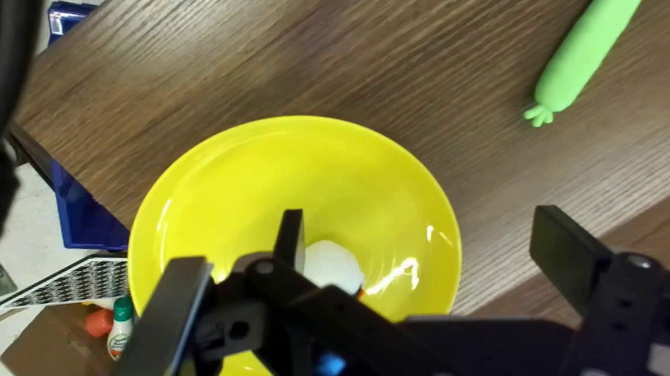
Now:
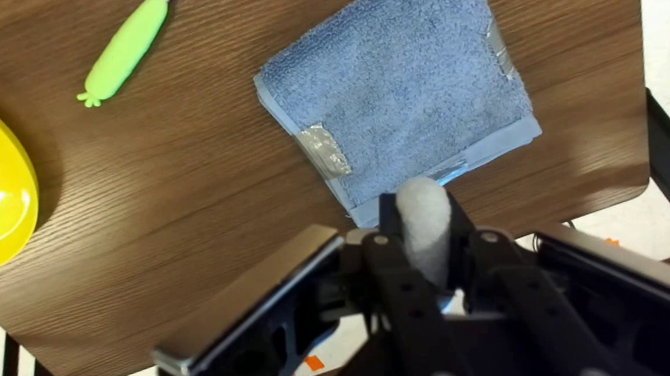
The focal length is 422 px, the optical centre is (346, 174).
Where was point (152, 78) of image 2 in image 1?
[602, 73]
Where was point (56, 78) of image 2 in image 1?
[485, 100]
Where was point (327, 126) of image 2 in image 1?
out of view
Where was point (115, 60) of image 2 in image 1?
[590, 51]
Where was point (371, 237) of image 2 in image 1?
on the gripper
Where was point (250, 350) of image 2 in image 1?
on the gripper
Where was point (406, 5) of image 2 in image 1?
out of view
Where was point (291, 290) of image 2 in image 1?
on the gripper
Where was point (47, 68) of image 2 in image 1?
[476, 89]
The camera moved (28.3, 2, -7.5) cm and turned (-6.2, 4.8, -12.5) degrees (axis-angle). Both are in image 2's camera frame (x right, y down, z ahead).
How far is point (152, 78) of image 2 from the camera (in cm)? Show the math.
Same point in image 1: (602, 73)
Lens distortion: small
Without the rotation = (602, 73) rotated by (6.2, -4.8, 12.5) degrees = (581, 83)
Shift in x = 581 - 152 = 429 px
Pixels from centre = 581 - 346 = 235 px
Depth = (focal length * move right - pixels from centre * move ahead) / shift = (422 * 28.3 - 235 * (-7.5)) / 429 = (11942.6 - (-1762.5)) / 429 = 13705.1 / 429 = 31.9 cm
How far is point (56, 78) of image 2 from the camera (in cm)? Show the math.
Same point in image 1: (485, 100)
Lens distortion: small
Without the rotation = (485, 100) rotated by (6.2, -4.8, 12.5) degrees = (467, 83)
Shift in x = 467 - 56 = 411 px
Pixels from centre = 467 - 346 = 121 px
Depth = (focal length * move right - pixels from centre * move ahead) / shift = (422 * 28.3 - 121 * (-7.5)) / 411 = (11942.6 - (-907.5)) / 411 = 12850.1 / 411 = 31.3 cm
